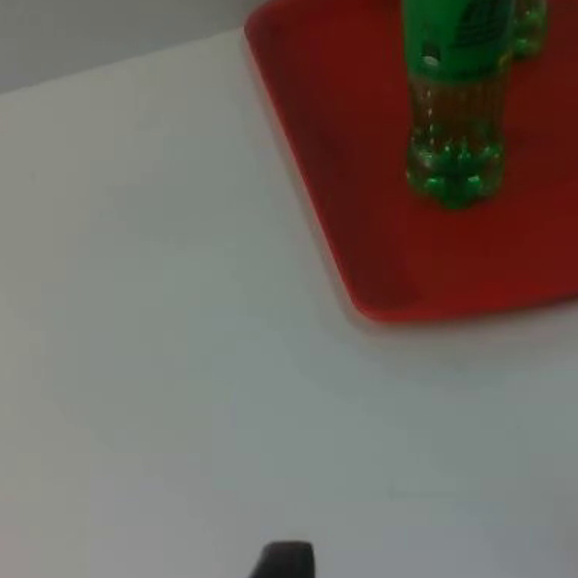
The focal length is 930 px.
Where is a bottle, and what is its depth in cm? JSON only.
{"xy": [458, 6], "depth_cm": 47.4}
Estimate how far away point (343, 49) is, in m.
0.71
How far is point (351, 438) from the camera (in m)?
0.49
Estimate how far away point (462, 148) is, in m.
0.56
